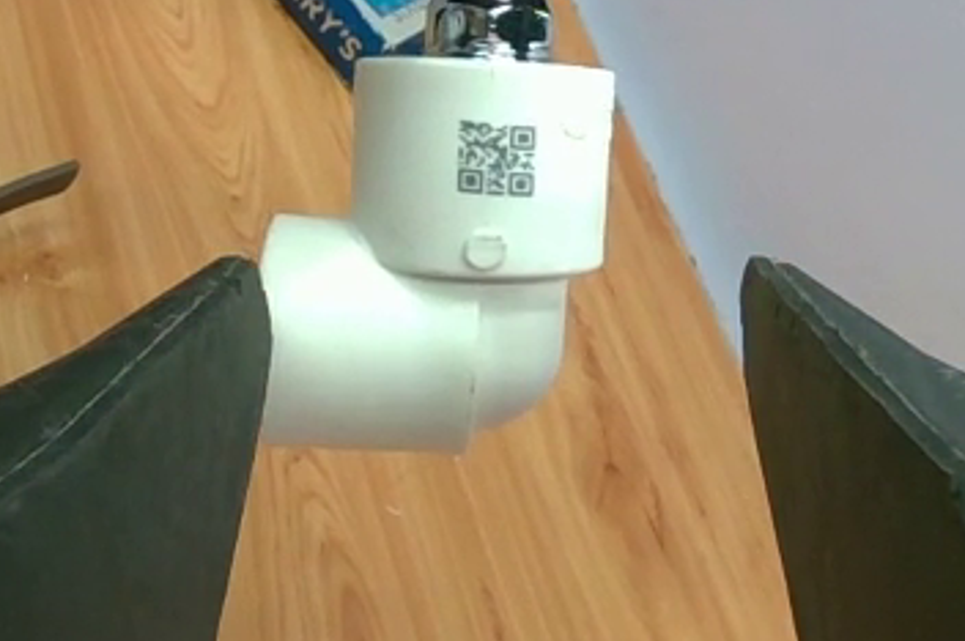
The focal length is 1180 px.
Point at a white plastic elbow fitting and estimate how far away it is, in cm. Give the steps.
Position in the image: (418, 288)
Edge pixels: (419, 448), (446, 57)
Apparent size = sqrt((446 - 419)**2 + (448 - 57)**2) = 392 px
Actual size ~ 5.3 cm
Depth = focal length * actual size / apparent size = 1180 * 5.3 / 392 = 16.0 cm
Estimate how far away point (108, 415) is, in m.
0.10
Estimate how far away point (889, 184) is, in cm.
67.3
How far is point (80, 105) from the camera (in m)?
0.45
